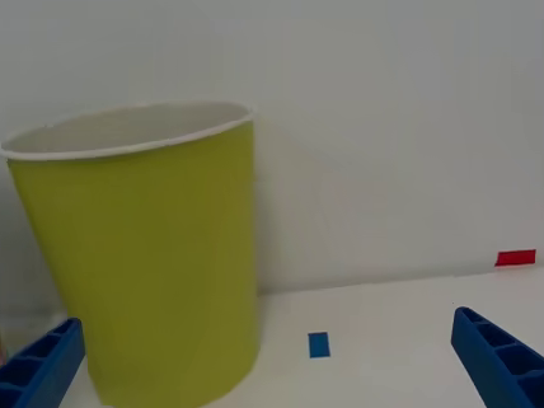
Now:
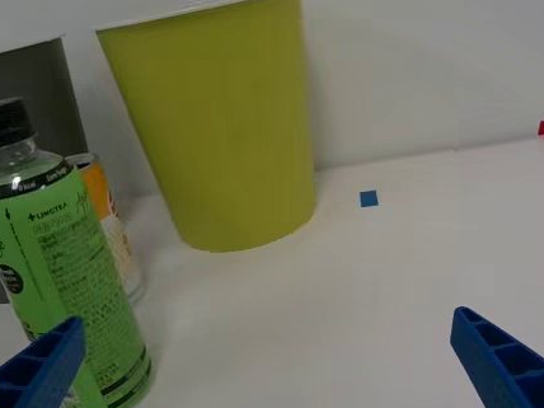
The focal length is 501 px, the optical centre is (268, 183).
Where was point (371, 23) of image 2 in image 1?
[328, 144]
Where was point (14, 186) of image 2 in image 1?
out of view
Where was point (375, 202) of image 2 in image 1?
[326, 352]
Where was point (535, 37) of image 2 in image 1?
[494, 169]
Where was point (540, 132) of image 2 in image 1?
[498, 263]
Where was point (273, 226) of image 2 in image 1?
[211, 386]
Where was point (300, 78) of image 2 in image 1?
[250, 216]
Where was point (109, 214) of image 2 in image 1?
hidden
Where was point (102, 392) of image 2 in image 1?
out of view
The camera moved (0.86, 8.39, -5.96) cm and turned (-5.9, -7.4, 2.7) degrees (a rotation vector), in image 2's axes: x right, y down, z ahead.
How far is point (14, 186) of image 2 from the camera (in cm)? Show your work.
In image 1: out of view, so can't triangulate
Depth ≈ 25.6 cm
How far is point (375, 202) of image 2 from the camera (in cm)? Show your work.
In image 1: (326, 352)
Lens distortion: small
With the camera's turn undone = (326, 352) rotated by (5.9, 7.4, -2.7) degrees = (397, 295)
Parallax in y = 295 − 202 = 93 px
Pixels from centre = 295 − 183 = 112 px
Depth = (focal length × move down − pixels from centre × move ahead) ÷ parallax = (501 × 8.39 − 112 × (-5.96)) ÷ 93 = (4203.39 − (-667.52)) ÷ 93 = 4870.91 ÷ 93 = 52.4 cm
